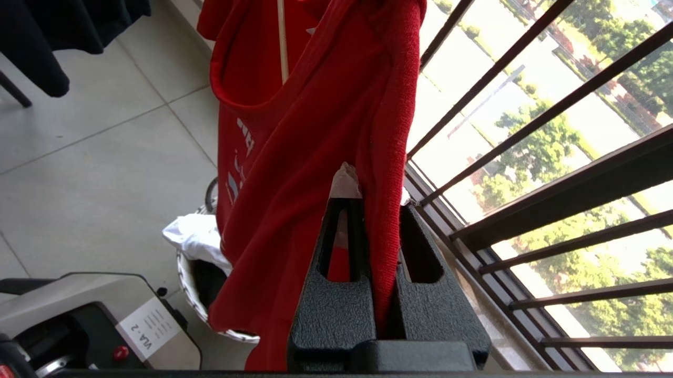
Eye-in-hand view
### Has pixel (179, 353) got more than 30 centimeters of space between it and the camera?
yes

